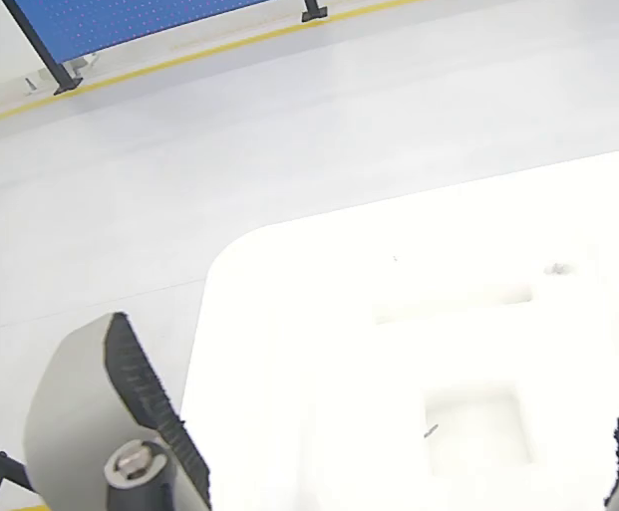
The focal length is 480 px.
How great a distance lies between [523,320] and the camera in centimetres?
23.8

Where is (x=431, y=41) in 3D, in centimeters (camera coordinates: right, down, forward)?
(53.5, -94.3, 218.0)

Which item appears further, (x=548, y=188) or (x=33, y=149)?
(x=33, y=149)

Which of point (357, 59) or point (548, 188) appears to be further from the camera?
point (357, 59)

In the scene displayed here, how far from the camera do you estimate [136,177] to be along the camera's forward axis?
2095 mm

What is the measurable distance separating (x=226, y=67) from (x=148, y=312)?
61.30 inches

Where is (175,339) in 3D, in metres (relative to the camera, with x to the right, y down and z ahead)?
(-0.365, 0.233, 1.386)

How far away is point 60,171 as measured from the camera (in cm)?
234.6

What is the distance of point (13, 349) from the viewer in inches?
62.08

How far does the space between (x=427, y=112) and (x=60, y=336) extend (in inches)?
56.00

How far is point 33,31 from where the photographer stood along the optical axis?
2.874 m

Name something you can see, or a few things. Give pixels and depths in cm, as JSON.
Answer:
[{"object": "flat white tray", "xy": [476, 357], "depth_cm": 23.3}]

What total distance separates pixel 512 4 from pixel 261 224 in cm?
163.3

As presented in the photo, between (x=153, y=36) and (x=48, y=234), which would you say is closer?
(x=48, y=234)

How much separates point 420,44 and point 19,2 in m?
2.038

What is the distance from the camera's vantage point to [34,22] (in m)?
2.851

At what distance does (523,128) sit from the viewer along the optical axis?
1552 mm

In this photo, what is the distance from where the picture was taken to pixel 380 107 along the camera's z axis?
75.15 inches
